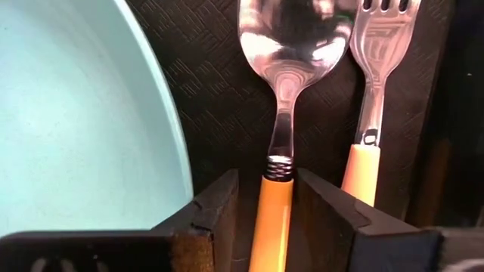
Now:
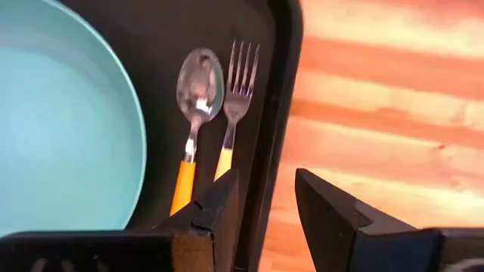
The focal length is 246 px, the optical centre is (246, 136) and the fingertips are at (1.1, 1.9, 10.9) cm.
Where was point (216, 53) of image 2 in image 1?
out of view
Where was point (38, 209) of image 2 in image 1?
out of view
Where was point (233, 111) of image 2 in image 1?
[374, 55]
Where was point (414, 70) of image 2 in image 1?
out of view
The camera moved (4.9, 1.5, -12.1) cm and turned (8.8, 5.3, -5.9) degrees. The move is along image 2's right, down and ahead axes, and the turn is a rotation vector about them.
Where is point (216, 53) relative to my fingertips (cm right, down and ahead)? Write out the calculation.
Same point in image 1: out of view, so can't triangulate
Depth by eye ≈ 22.2 cm
Right of the camera = (x - centre x) · depth / focal length = (216 - 246) · 22.2 / 246 = -2.7 cm
Down from the camera = (y - centre y) · depth / focal length = (53 - 136) · 22.2 / 246 = -7.5 cm
Offset = (right, down, depth) - fingertips = (-2.7, -7.5, 22.2) - (1.1, 1.9, 10.9) = (-3.8, -9.4, 11.3) cm
Between the fingers? no
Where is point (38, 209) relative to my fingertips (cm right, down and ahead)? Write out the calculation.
Same point in image 1: out of view, so can't triangulate
Depth by eye ≈ 23.3 cm
Right of the camera ≈ -19.9 cm
Down from the camera ≈ 7.1 cm
Offset = (right, down, depth) - fingertips = (-19.9, 7.1, 23.3) - (1.1, 1.9, 10.9) = (-21.0, 5.2, 12.4) cm
Between the fingers? no
